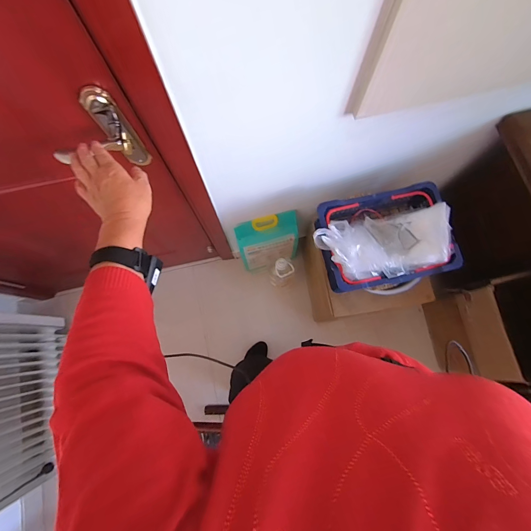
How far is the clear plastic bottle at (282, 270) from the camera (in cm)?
137.0
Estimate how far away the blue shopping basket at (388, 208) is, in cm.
90.0
